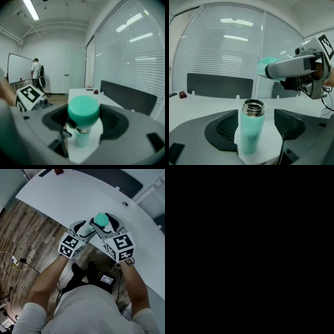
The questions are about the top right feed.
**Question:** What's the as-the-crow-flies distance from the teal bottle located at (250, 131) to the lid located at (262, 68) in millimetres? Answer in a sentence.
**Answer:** The distance is about 155 mm.

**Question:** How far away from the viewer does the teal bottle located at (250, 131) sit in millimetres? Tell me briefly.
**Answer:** 113 mm or so.

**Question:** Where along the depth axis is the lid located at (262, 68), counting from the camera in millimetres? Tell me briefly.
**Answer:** About 105 mm from the camera.

